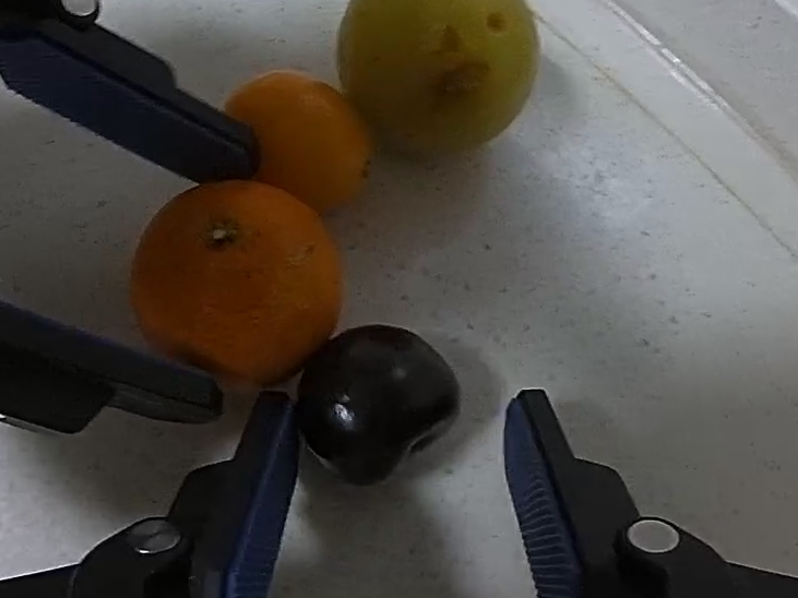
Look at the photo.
To bring the small dark fruit at pixel (376, 395) horizontally closer to the small orange at pixel (236, 272), is moving it leftward in the image the wrong way?
Answer: No
If someone pokes the right side of the yellow-green fruit at pixel (436, 40) from the camera's perspective, does it slide closer or farther with respect to the small orange at pixel (236, 272)?
Answer: Closer
